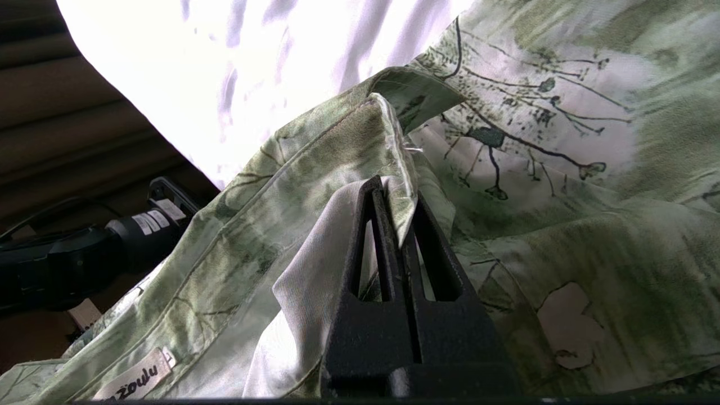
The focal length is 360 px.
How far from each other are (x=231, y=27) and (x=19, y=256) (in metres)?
0.38

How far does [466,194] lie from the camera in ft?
0.61

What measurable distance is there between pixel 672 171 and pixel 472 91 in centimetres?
9.2

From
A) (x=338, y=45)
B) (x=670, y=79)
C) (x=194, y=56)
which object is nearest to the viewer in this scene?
(x=670, y=79)

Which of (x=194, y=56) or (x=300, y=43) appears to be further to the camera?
(x=194, y=56)

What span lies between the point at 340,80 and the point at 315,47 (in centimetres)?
2.9

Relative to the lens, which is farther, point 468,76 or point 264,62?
point 264,62

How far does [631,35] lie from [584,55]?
0.02 m

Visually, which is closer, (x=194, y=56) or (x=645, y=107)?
(x=645, y=107)

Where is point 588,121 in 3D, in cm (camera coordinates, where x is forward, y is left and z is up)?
(16.5, -10.2, 3.7)

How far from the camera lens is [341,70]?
0.24m

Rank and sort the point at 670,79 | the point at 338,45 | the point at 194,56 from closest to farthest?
the point at 670,79
the point at 338,45
the point at 194,56

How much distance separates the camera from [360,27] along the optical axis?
21.5cm

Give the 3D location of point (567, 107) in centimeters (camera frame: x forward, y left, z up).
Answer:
(16.8, -9.4, 4.4)

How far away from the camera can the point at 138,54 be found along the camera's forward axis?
42.9cm

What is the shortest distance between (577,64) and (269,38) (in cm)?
20.9

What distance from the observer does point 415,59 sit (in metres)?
0.20

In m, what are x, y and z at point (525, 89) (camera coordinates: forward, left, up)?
(0.174, -0.078, 0.054)

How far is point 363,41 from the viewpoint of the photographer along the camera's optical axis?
0.22m

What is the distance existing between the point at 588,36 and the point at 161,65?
0.41 m

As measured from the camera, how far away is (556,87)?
0.17 m

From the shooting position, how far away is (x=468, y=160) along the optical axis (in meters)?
0.19

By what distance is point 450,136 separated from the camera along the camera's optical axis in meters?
0.19
